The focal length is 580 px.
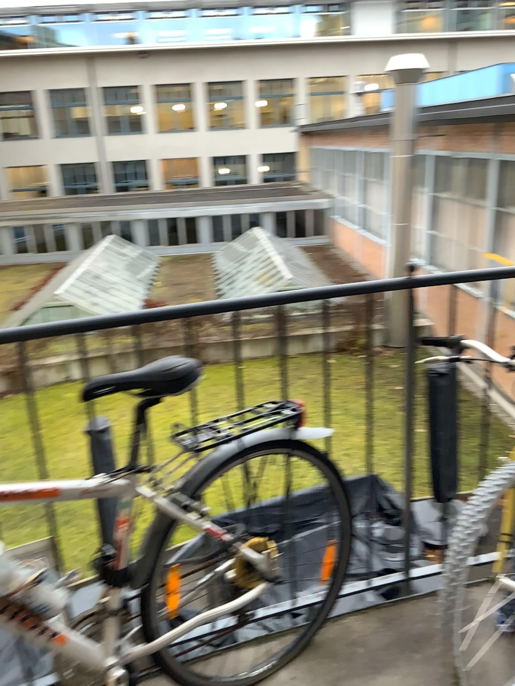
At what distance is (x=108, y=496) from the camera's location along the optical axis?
1.29m

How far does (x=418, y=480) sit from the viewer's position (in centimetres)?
180

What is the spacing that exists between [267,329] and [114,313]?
40 cm

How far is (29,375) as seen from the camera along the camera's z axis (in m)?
1.32

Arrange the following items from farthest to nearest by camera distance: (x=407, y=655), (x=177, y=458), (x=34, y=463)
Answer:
(x=407, y=655) > (x=177, y=458) > (x=34, y=463)

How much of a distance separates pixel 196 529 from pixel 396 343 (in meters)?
0.74

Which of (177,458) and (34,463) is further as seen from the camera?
(177,458)

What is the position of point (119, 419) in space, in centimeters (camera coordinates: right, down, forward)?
(-31, 17, 130)

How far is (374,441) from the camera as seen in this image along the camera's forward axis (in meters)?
1.71

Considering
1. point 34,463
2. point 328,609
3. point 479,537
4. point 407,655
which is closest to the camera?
point 34,463

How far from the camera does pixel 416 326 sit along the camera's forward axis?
165 centimetres

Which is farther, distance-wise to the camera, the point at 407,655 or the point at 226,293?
the point at 407,655

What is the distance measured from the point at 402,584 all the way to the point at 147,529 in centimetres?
95

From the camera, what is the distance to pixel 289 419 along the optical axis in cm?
155

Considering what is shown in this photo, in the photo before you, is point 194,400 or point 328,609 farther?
point 328,609

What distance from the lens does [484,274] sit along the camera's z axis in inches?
63.7

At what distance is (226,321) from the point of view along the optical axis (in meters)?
1.49

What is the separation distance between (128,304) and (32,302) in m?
0.23

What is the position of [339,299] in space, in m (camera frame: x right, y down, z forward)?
(0.22, -0.12, 1.57)

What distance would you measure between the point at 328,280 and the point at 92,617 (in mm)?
1061

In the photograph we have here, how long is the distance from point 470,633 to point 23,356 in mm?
1365

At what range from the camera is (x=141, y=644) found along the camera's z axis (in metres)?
1.35

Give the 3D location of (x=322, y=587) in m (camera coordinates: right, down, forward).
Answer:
(0.20, 0.75, 1.81)
